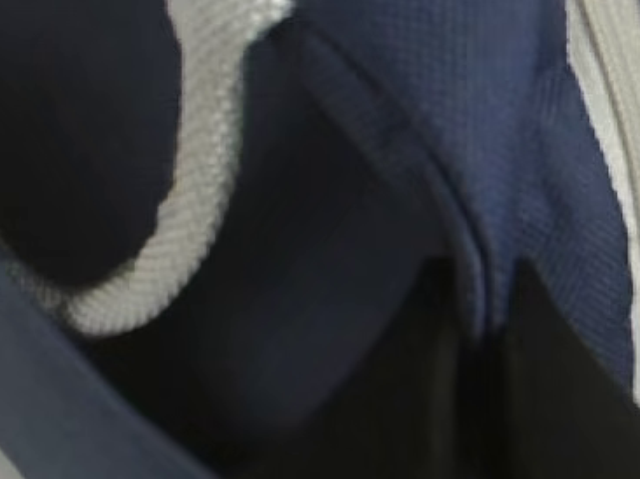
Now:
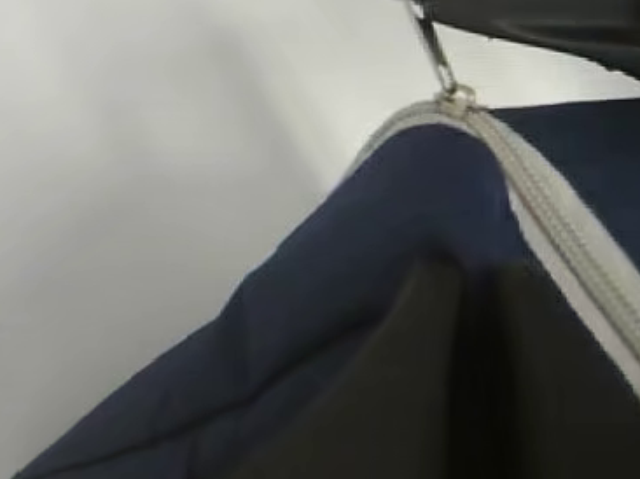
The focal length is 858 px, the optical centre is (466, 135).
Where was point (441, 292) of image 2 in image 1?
on the gripper
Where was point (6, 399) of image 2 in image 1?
out of view
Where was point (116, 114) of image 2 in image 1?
out of view
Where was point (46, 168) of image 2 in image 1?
out of view
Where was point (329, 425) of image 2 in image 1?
on the gripper
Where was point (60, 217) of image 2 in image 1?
out of view
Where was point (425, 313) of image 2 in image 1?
on the gripper
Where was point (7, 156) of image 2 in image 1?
out of view
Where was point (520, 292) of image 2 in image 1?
on the gripper
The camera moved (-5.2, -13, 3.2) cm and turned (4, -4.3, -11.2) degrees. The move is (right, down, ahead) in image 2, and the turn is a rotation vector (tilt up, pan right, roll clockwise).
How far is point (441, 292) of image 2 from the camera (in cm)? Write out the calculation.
Match in image 1: it moves with the camera, so can't triangulate
Depth ≈ 10.5 cm
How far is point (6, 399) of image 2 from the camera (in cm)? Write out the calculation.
Match in image 1: out of view, so can't triangulate
Depth ≈ 28.2 cm
